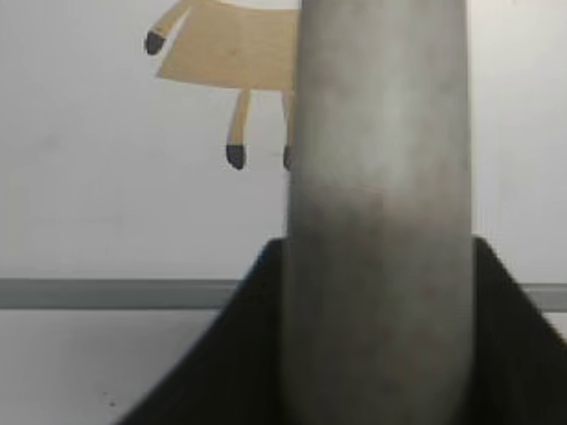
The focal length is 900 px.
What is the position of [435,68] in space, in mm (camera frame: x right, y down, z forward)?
(13, -13, 78)

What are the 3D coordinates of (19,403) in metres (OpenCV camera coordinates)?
(-0.073, 0.053, 0.273)

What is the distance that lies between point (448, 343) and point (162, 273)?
186 mm

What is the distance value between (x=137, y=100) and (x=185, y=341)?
0.070 metres

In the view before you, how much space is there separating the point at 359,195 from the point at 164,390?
2.6 cm

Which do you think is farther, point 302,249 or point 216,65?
point 216,65

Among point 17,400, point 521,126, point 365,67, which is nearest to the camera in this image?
point 365,67

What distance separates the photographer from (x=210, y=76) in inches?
10.02

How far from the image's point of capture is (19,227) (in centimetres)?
26.3

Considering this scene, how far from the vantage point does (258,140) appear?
0.836 feet

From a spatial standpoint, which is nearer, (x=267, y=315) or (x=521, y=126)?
(x=267, y=315)

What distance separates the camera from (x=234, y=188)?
0.257m

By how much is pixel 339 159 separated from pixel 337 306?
0.013 metres

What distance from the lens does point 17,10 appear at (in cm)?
25.8

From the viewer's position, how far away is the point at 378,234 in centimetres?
7.7

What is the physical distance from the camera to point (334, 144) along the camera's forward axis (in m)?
0.078

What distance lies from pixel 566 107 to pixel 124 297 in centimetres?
13.5

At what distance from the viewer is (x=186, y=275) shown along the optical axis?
0.260 metres

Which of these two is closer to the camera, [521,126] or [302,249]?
[302,249]

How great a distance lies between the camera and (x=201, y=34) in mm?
254

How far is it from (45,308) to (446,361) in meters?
0.205

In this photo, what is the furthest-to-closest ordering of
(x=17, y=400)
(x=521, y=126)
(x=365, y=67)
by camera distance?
(x=17, y=400) > (x=521, y=126) > (x=365, y=67)

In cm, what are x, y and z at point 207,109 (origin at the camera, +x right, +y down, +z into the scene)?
(-2.1, -2.9, 25.5)
